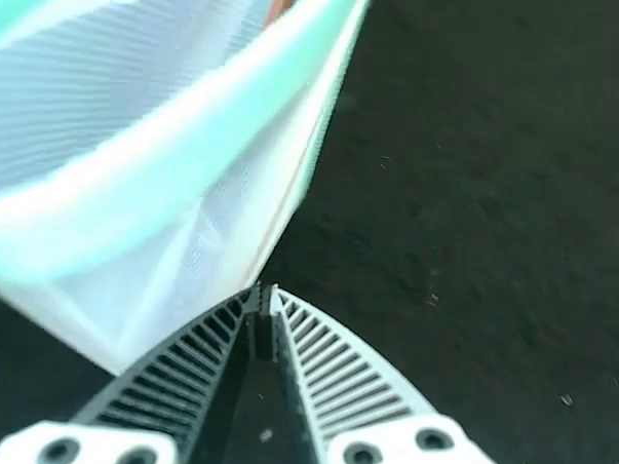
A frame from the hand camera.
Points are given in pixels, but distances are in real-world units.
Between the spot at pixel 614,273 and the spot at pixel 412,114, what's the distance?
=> about 15.1cm
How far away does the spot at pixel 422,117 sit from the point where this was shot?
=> about 31.0cm
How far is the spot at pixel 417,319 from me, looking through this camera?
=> about 24.2cm
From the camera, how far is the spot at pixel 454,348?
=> about 23.2cm
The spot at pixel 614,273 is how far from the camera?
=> about 24.4cm
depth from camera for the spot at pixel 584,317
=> about 23.4cm
